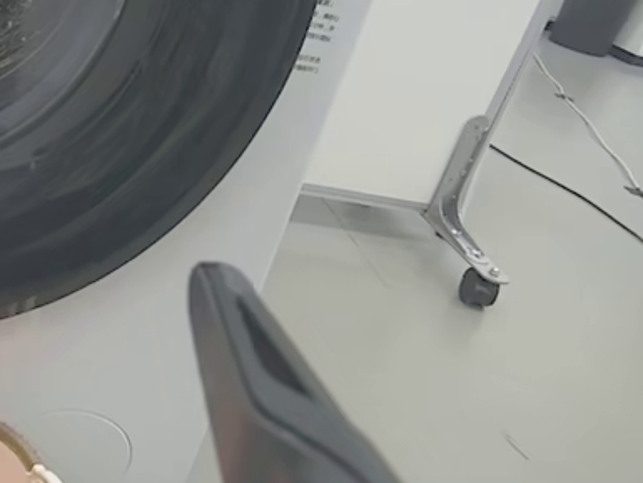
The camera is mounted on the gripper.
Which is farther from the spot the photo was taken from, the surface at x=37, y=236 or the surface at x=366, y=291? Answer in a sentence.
I think the surface at x=366, y=291.

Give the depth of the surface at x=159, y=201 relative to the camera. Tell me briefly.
Around 47.3 centimetres.

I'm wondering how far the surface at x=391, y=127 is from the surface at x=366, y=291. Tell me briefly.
Close to 28.4 centimetres.

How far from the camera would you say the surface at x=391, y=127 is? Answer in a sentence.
That's 130.2 centimetres.

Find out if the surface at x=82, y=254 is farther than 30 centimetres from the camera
Yep

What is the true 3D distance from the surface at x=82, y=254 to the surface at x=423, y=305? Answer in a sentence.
I get 74.6 centimetres.

